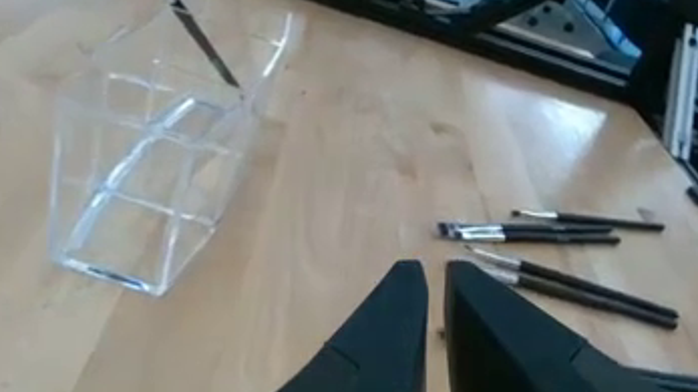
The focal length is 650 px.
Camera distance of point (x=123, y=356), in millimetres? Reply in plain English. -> In camera coordinates, point (x=123, y=356) has a depth of 254 mm.
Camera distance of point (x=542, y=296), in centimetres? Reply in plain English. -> Measured from the camera, point (x=542, y=296) is 37.1 cm away.
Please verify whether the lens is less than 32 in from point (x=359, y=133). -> yes
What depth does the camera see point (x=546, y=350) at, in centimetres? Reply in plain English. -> Measured from the camera, point (x=546, y=350) is 7.2 cm away.
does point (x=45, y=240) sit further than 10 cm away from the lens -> yes
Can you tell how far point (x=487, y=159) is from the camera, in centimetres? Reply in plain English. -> The distance between the lens and point (x=487, y=159) is 49.7 cm.
